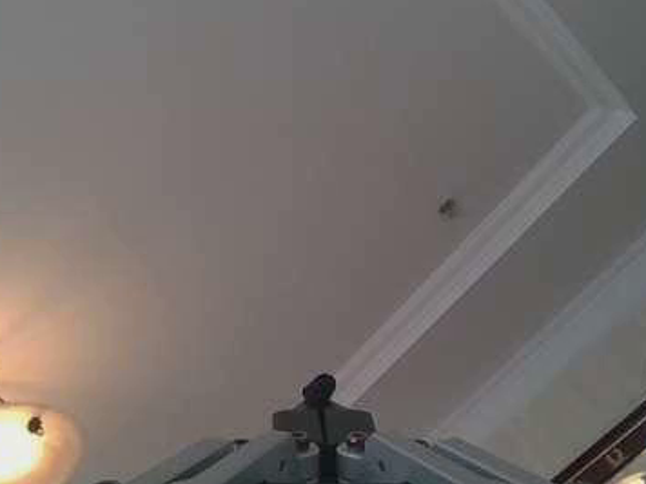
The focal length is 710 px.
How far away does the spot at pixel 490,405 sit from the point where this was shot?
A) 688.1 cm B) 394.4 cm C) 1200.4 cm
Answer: B) 394.4 cm
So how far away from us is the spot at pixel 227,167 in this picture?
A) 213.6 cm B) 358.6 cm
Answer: A) 213.6 cm
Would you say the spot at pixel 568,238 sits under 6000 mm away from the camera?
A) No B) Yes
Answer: B) Yes
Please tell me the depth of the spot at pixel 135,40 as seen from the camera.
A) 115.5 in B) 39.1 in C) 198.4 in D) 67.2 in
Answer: D) 67.2 in
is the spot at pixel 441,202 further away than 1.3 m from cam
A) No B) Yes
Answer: B) Yes
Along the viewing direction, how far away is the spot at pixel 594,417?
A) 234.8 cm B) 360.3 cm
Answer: B) 360.3 cm
